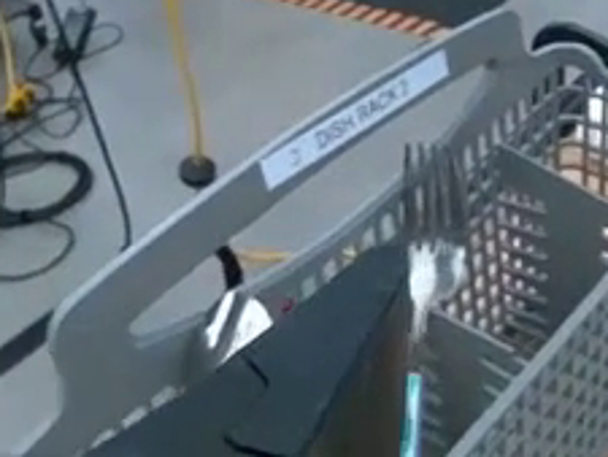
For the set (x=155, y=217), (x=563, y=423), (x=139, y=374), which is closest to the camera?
(x=139, y=374)

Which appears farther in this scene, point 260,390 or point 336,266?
point 336,266

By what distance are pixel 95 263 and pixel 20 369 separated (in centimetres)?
28.0

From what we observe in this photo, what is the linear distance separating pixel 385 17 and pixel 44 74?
986 millimetres

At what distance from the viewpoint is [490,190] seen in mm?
413

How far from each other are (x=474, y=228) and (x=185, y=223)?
0.571ft

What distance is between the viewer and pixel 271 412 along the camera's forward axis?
6.7 cm

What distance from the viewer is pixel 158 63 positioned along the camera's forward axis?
256.1cm

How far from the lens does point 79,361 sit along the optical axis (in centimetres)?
28.5

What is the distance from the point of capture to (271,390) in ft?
0.231

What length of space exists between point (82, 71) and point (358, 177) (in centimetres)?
103.1

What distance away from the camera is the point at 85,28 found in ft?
8.988

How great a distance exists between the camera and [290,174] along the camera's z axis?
1.042 feet

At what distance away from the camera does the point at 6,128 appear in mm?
2420

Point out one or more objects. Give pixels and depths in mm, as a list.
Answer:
- basket (498,250): 436 mm

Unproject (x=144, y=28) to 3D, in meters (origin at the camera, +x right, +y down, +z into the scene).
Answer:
(-0.478, -0.617, 2.748)

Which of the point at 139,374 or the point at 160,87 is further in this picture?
the point at 160,87

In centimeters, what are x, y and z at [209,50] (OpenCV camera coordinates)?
(-26.5, -51.8, 256.9)
